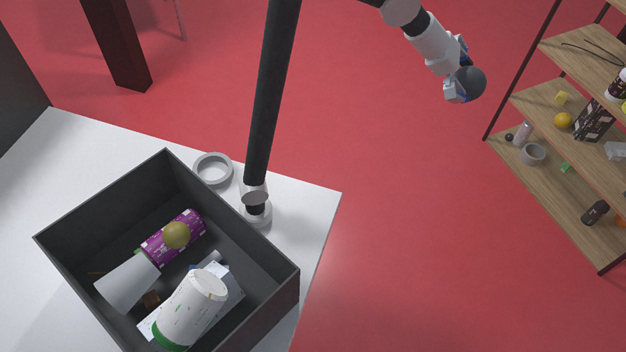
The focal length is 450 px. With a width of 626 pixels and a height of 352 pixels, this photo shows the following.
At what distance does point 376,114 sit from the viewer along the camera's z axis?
2148 millimetres

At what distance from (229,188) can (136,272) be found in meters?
0.32

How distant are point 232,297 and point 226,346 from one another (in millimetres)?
149

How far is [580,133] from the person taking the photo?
169.4 cm

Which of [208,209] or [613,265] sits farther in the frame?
[613,265]

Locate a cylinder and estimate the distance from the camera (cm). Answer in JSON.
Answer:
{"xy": [209, 259], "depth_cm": 97.7}

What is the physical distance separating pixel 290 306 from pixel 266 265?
0.323 ft

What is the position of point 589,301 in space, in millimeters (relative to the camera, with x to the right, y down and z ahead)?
(1007, 457, 1658)

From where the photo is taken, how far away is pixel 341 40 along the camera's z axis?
2448mm

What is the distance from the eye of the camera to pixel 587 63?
61.92 inches

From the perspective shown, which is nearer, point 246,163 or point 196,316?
point 196,316

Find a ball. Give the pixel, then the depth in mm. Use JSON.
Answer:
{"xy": [471, 80], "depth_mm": 829}

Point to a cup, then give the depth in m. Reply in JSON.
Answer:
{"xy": [128, 283], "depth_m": 0.856}

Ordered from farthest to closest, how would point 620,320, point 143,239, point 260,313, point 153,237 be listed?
point 620,320
point 143,239
point 153,237
point 260,313

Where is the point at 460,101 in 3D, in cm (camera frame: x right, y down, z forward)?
(26.3, -13.3, 81.3)

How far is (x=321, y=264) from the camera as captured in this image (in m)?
1.70

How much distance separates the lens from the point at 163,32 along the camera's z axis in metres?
2.43

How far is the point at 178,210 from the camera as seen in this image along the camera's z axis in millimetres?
1073

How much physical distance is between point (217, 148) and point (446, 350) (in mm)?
1217

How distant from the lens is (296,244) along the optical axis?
1038mm
